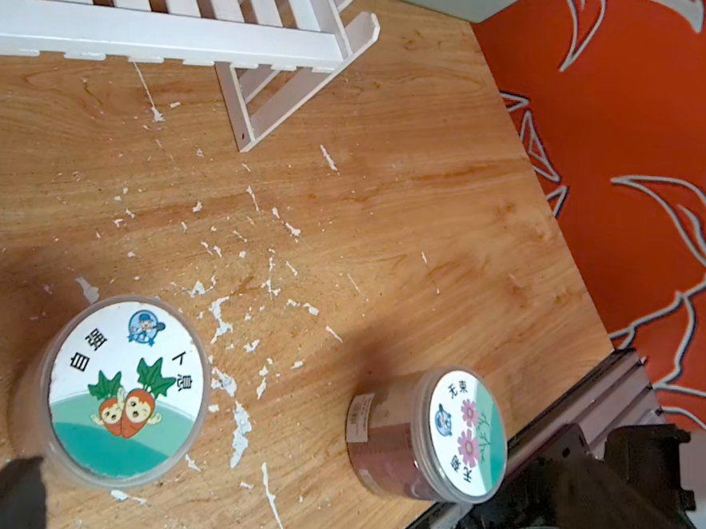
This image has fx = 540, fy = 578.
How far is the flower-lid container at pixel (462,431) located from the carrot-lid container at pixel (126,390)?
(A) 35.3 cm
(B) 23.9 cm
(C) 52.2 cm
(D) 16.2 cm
B
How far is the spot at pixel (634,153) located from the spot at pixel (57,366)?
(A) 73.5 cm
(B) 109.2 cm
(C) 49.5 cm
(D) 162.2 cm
A
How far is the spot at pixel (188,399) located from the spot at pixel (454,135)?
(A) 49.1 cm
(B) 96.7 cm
A
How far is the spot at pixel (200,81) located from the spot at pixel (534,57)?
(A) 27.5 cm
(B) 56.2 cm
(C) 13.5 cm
B
